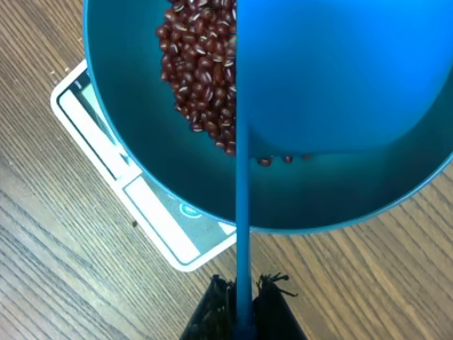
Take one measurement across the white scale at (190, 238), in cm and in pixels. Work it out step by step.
Actual span ≈ 15.2 cm
Edges: (58, 84), (212, 257)
Span in pixels = √((212 - 58)² + (257 - 84)²) = 232 px
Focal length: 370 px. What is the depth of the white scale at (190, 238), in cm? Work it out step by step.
Depth = focal length × actual span / span in pixels = 370 × 15.2 / 232 = 24.2 cm
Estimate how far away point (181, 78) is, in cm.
19.5
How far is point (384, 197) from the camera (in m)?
0.153
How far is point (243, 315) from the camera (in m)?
0.071
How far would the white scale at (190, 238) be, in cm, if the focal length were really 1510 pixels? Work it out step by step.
Depth = focal length × actual span / span in pixels = 1510 × 15.2 / 232 = 98.9 cm
